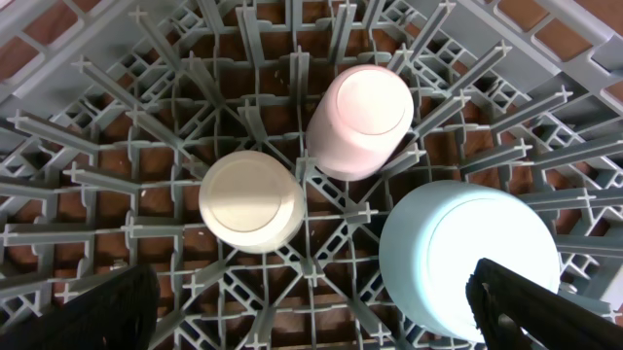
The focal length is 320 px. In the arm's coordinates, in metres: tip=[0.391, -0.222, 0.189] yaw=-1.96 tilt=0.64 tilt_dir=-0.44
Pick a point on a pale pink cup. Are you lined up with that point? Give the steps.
Pale pink cup: at (362, 118)
Spot straight below the gripper: (301, 258)
Offset right in the picture ≈ 0.036 m
Offset up in the picture ≈ 0.091 m
Picture right, in the arm's axes = (cos(yaw), sin(yaw)) = (cos(-1.96), sin(-1.96)) = (-0.379, -0.925)
Picture up, in the arm's axes = (-sin(yaw), cos(yaw)) = (0.925, -0.379)
Move = offset right × picture right + offset up × picture up = 0.036 × (-0.379, -0.925) + 0.091 × (0.925, -0.379) = (0.071, -0.068) m
Target = tip + move = (0.391, -0.222) + (0.071, -0.068) = (0.462, -0.290) m
Length of the move = √(0.071² + (-0.068)²) = 0.098 m
Lined up (within 0.02 m)? 0.098 ≥ 0.02, so no
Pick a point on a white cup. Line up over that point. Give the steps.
White cup: at (251, 205)
Spot straight below the gripper: (301, 258)
Offset right in the picture ≈ -0.031 m
Offset up in the picture ≈ 0.035 m
Picture right, in the arm's axes = (cos(yaw), sin(yaw)) = (cos(-1.96), sin(-1.96)) = (-0.379, -0.925)
Picture up, in the arm's axes = (-sin(yaw), cos(yaw)) = (0.925, -0.379)
Move = offset right × picture right + offset up × picture up = -0.031 × (-0.379, -0.925) + 0.035 × (0.925, -0.379) = (0.044, 0.015) m
Target = tip + move = (0.391, -0.222) + (0.044, 0.015) = (0.435, -0.207) m
Length of the move = √(0.044² + 0.015²) = 0.046 m
Lined up to begin with (within 0.02 m)? 0.046 ≥ 0.02, so no
